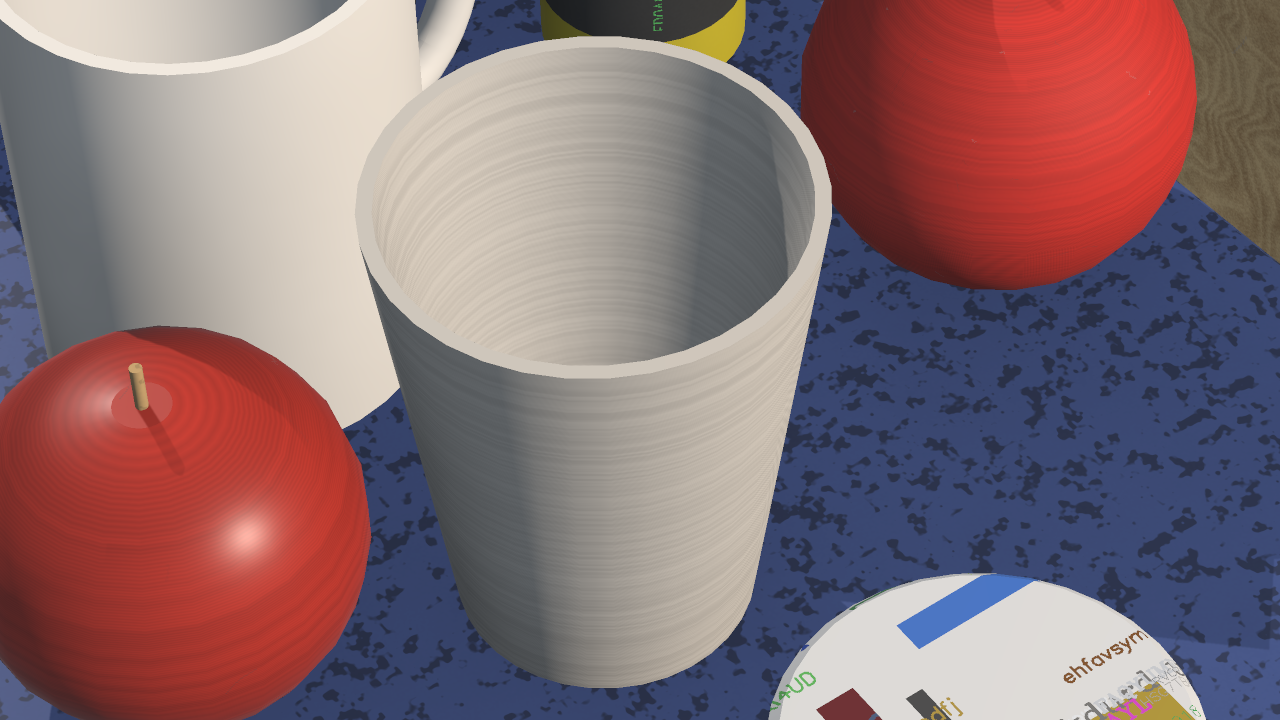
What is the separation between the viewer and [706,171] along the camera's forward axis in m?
0.701

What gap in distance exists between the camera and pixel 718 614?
28.21 inches

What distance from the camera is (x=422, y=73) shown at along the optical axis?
79.5cm

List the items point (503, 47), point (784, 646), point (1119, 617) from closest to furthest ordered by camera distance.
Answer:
point (1119, 617)
point (784, 646)
point (503, 47)

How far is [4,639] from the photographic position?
26.84 inches

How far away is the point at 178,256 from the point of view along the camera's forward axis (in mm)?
718

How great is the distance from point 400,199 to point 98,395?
2.59 inches

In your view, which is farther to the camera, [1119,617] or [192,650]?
[192,650]

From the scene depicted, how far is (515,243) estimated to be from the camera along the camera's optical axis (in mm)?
715

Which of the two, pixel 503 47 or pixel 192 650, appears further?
pixel 503 47

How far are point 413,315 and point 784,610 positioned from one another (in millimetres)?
126

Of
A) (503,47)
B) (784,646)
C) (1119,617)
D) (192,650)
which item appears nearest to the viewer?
(1119,617)

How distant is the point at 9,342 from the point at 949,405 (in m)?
0.198

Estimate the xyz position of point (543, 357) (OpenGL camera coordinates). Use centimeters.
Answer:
(-1.9, 0.1, -73.7)

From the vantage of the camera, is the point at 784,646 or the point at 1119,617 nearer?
the point at 1119,617

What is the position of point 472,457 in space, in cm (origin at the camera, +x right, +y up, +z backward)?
(-3.0, -1.8, -66.8)

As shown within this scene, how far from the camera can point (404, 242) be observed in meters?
0.686

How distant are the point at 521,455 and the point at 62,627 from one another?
9.0 centimetres

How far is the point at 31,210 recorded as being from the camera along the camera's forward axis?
735 millimetres

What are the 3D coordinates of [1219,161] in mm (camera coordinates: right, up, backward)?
(163, 56, -1041)

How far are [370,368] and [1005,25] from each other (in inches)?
5.78

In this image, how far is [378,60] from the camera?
708 mm

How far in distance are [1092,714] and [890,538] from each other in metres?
0.154
